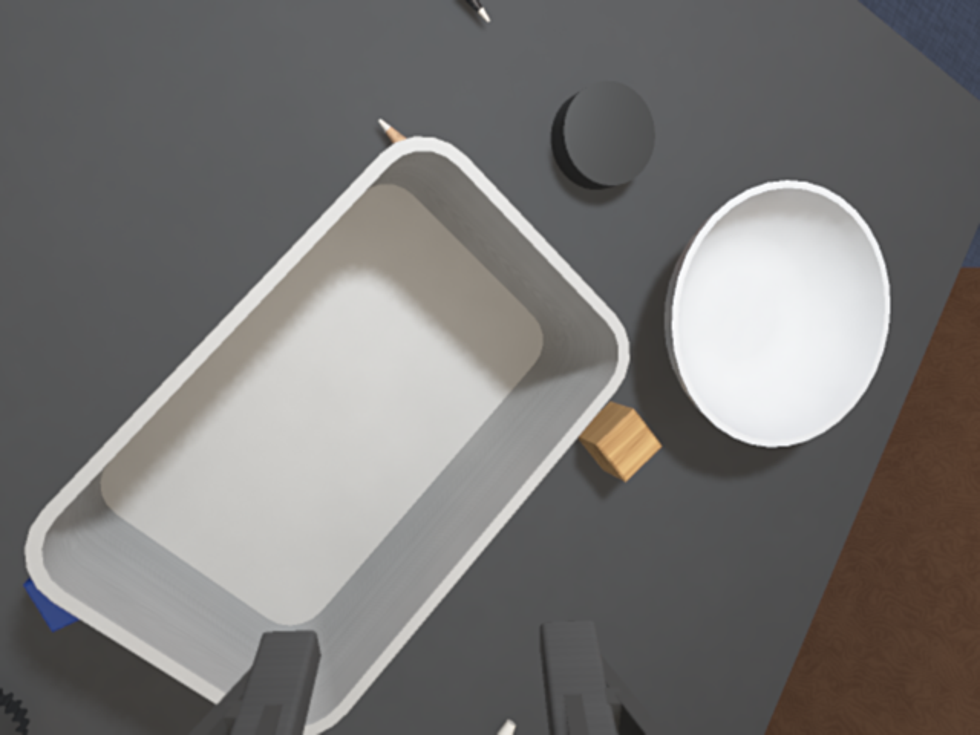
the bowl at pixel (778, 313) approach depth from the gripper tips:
10.0 inches
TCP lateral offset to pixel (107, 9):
5.2 inches to the left
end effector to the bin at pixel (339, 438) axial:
6.9 inches
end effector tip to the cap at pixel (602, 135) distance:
10.1 inches
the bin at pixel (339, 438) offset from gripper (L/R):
2.1 inches to the left
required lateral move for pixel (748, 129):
right
